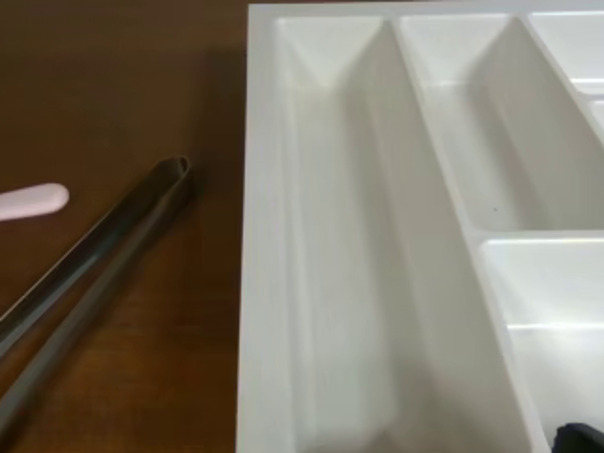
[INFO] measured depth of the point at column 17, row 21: 0.494 m
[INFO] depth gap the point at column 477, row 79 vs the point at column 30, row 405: 0.175 m
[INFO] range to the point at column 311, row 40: 0.400 m
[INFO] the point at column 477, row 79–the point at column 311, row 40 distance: 0.116 m
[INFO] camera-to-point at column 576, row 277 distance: 0.265 m
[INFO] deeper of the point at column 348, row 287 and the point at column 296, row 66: the point at column 296, row 66
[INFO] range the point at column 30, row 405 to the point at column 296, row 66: 0.267 m
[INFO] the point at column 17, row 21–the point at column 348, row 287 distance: 0.381 m
